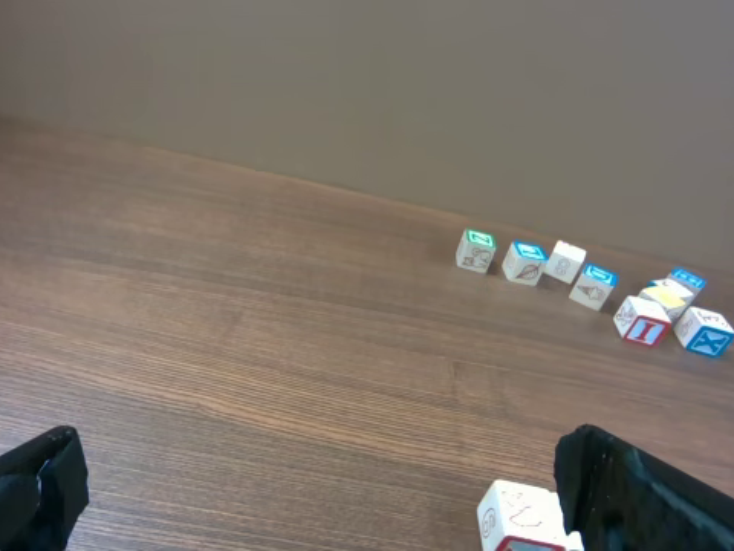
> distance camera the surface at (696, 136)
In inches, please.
The surface at (696, 136) sits about 22in away.
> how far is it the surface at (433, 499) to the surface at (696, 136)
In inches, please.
Approximately 20in.
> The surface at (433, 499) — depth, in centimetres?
About 28cm from the camera.
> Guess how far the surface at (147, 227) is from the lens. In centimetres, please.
I'd say 44cm.
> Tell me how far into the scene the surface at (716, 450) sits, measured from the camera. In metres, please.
Around 0.37m.
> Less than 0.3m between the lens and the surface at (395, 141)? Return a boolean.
False
